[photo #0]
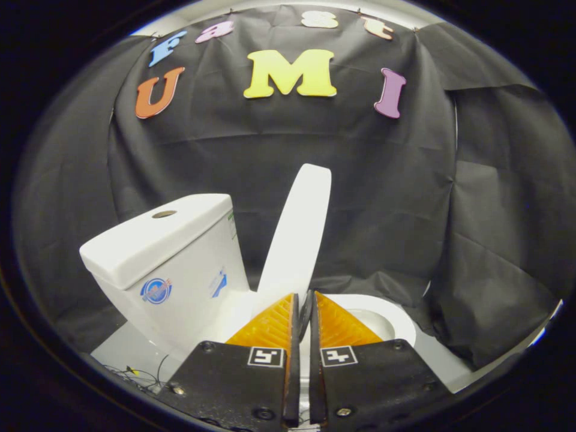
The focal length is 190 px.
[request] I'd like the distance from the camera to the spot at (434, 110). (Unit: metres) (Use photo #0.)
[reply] 0.586 m
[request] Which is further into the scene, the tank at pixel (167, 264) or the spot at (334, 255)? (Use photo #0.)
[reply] the spot at (334, 255)
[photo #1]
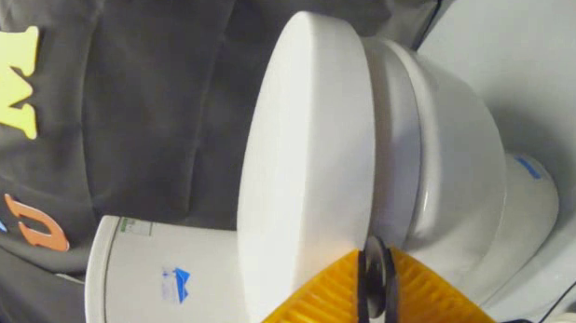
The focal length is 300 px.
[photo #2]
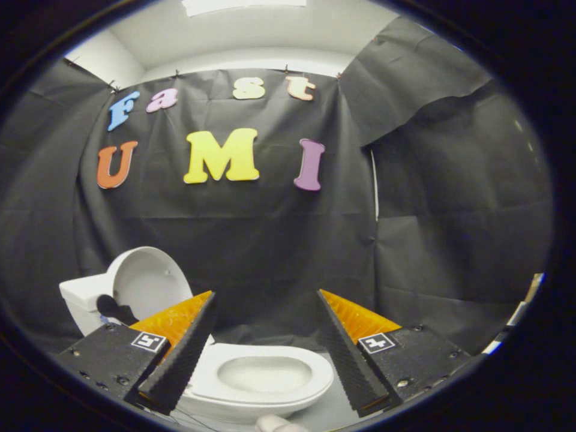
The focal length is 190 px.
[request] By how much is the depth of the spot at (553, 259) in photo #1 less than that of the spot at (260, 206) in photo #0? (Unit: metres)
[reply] 0.627 m
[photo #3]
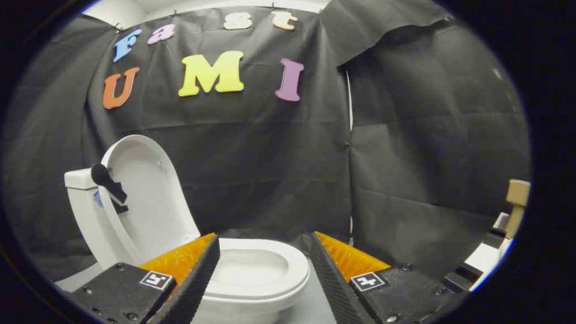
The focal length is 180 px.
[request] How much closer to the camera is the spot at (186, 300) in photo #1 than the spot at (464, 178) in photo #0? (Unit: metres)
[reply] 0.158 m
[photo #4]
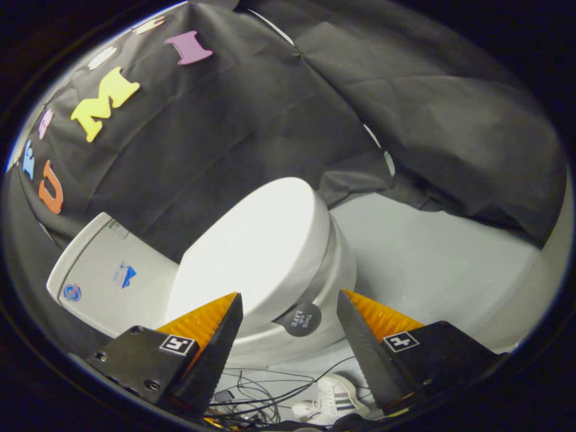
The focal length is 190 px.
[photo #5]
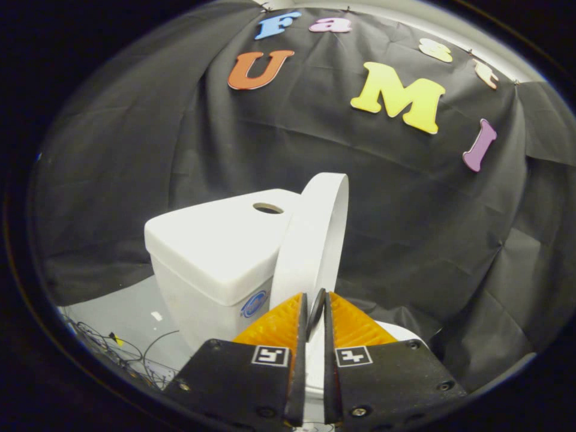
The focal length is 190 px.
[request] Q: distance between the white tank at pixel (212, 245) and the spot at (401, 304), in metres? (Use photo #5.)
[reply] 1.235 m
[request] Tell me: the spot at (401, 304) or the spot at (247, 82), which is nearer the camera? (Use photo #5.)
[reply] the spot at (247, 82)
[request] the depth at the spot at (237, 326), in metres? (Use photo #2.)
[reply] 0.993 m
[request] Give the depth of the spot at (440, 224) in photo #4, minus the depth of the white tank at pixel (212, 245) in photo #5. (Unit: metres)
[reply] 0.427 m
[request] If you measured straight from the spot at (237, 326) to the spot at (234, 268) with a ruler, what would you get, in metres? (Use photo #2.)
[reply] 0.465 m
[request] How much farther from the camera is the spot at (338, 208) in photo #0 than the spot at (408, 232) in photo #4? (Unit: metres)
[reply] 0.275 m
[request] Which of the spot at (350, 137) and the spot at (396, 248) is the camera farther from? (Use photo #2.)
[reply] the spot at (350, 137)
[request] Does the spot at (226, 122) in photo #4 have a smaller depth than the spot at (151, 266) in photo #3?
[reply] no
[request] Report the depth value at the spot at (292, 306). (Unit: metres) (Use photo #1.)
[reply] 0.105 m
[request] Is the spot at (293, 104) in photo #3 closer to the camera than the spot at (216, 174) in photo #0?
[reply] no
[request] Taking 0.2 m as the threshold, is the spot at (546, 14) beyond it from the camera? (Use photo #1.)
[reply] yes
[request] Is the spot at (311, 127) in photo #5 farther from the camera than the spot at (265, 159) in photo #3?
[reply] no
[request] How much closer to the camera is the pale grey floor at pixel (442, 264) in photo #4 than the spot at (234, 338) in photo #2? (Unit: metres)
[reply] 0.499 m
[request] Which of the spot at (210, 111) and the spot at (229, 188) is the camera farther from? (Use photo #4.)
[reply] the spot at (229, 188)
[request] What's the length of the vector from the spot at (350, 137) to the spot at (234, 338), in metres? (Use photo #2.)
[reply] 1.583 m
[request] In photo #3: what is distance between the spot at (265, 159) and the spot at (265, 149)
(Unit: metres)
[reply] 0.069 m
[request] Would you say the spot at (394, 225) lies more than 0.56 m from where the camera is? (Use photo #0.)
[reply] yes
